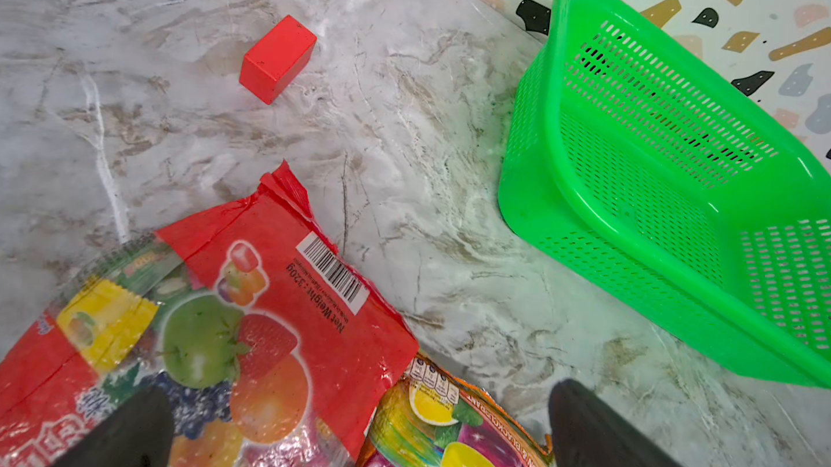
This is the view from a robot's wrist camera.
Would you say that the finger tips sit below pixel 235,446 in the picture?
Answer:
no
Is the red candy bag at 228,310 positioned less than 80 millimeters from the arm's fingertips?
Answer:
no
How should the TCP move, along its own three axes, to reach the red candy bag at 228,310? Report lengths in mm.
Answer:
59 to the left, 40 down, 71 forward
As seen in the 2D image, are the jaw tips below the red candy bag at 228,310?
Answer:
yes
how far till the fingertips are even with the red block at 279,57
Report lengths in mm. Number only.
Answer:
221
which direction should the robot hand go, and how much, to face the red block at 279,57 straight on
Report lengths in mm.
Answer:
57 to the left, 36 up
